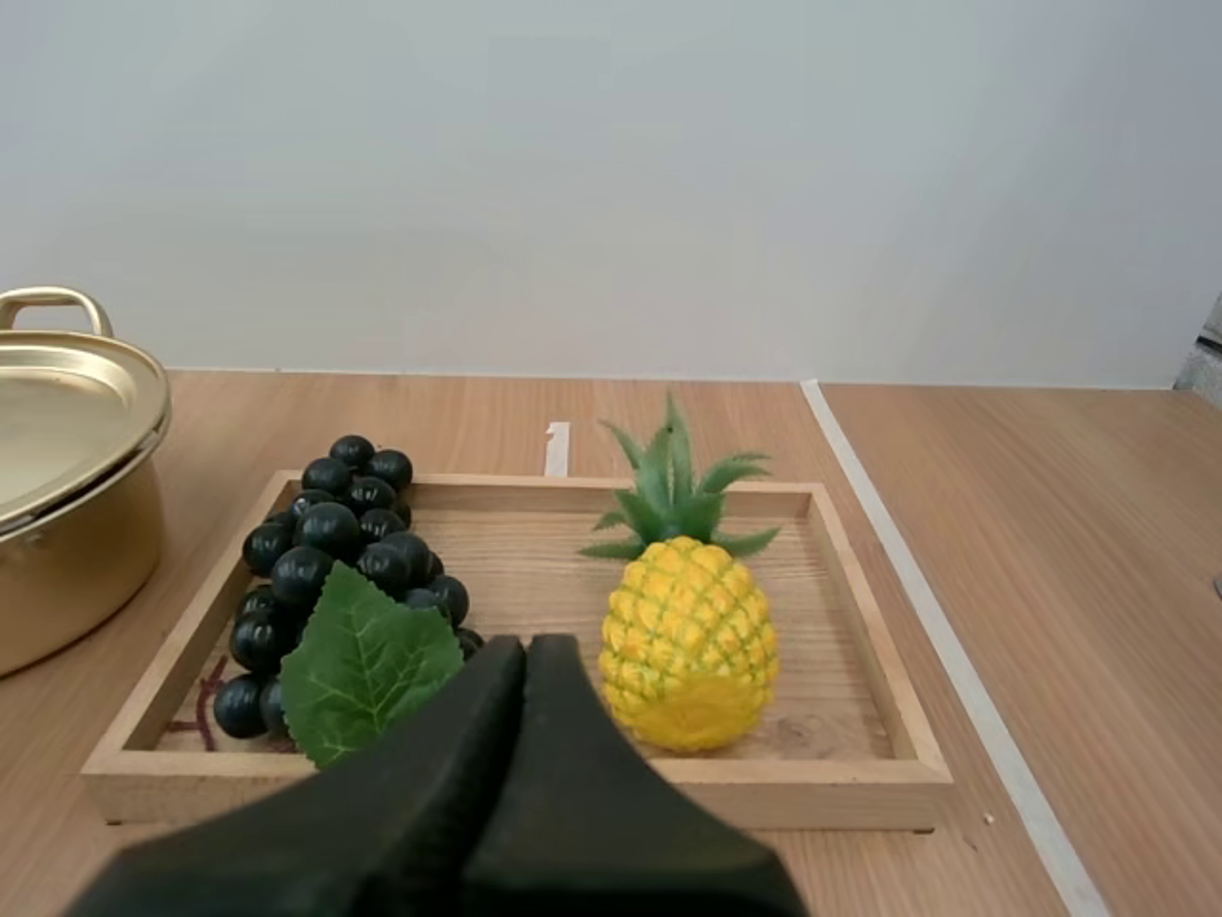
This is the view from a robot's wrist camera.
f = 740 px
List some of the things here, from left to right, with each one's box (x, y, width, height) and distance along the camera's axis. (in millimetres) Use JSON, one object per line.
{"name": "gold metal pot", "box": [0, 287, 170, 387], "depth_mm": 293}
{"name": "wooden tray", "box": [82, 472, 869, 357], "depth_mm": 255}
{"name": "yellow toy pineapple", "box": [582, 397, 197, 354], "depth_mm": 214}

